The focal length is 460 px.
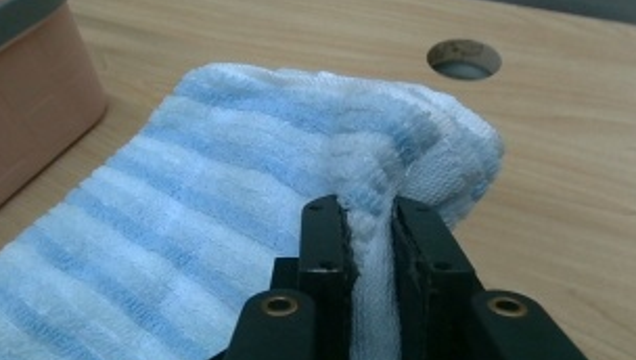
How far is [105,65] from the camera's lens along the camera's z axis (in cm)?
33.3

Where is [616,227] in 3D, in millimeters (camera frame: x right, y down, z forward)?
(141, 22, 210)

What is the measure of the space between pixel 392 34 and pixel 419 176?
0.821ft

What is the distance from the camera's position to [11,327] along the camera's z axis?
0.10 metres

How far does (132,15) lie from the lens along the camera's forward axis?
0.38m

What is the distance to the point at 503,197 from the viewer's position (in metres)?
0.23

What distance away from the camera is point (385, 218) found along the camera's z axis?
0.323ft

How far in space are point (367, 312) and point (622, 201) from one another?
0.637 ft

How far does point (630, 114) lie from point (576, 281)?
0.421 feet

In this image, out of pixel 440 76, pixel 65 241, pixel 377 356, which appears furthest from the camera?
pixel 440 76

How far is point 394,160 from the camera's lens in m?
0.11

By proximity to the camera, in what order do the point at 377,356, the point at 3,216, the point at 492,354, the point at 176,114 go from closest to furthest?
the point at 492,354 < the point at 377,356 < the point at 176,114 < the point at 3,216

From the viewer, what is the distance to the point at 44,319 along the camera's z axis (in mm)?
107

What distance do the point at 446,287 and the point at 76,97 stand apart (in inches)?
10.15

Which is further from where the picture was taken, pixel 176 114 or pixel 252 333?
pixel 176 114

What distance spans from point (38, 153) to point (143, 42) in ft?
0.44

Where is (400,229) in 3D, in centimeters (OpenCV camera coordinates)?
(1.7, 1.0, 9.3)

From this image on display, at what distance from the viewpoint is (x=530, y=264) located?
0.20 m

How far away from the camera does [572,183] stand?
0.23 meters

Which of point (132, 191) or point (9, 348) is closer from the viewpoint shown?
point (9, 348)

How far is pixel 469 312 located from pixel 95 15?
16.15 inches

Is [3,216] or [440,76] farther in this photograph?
[440,76]

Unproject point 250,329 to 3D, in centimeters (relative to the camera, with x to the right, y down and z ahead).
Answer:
(-1.0, 2.1, 6.4)
